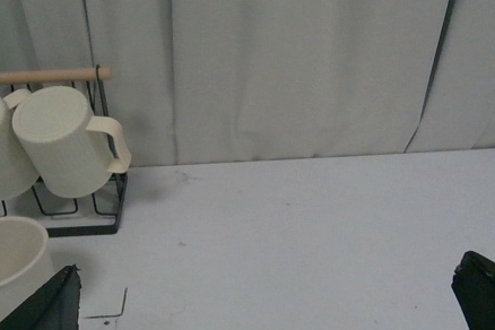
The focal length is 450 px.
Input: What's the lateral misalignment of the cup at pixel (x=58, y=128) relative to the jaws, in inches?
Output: The lateral offset of the cup at pixel (x=58, y=128) from the gripper fingertips is 6.1 inches left.
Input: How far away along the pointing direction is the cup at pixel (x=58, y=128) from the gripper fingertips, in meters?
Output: Looking down the gripper's axis, the fingertips are behind the cup at pixel (x=58, y=128) by 0.307 meters.
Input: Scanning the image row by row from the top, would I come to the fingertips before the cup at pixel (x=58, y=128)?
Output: No.
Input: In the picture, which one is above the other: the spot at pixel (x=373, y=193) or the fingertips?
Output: In the picture, the spot at pixel (x=373, y=193) is above the fingertips.
